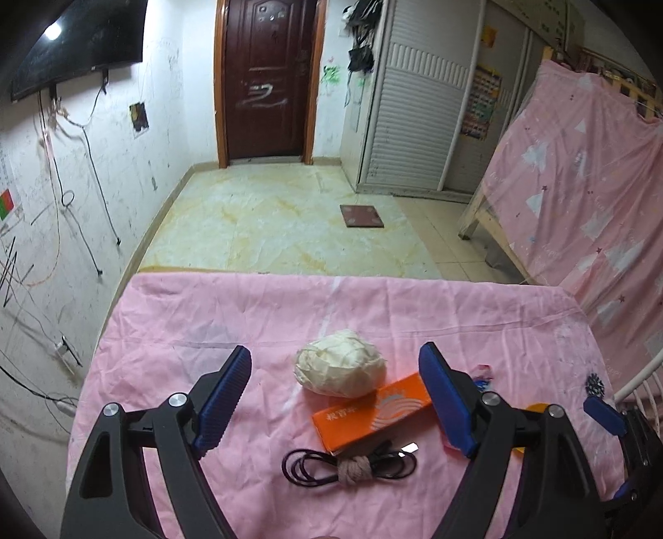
depth offset the spot at 534,204 relative to the spot at 476,306 (metres):
0.8
lens-to-spot at 393,133 distance (metres):
1.6
nearer to lens (the spot at 270,394 / the spot at 320,79):
spot at 270,394
measured depth of the spot at 349,66 (metres):
1.3
distance from camera to the spot at 168,104 (metres):
1.3
